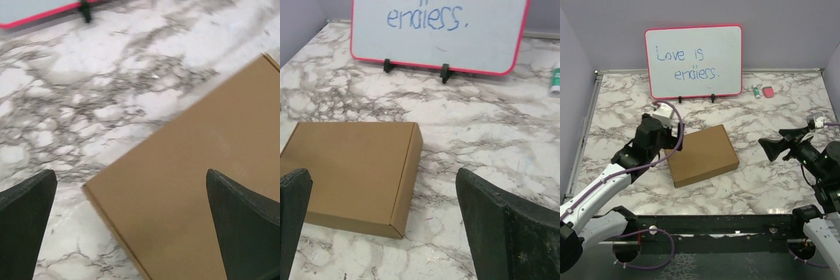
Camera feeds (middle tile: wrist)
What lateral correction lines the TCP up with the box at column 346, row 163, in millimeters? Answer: left by 70 mm
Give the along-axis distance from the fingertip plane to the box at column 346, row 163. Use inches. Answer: ~6.5 in
